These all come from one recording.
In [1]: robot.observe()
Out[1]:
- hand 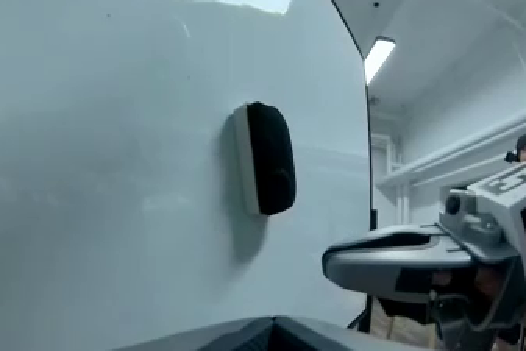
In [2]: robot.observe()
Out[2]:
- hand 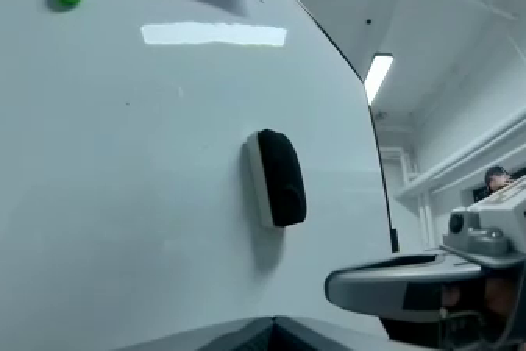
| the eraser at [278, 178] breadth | 49 mm |
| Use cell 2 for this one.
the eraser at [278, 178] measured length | 99 mm |
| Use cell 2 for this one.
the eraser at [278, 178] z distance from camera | 229 mm |
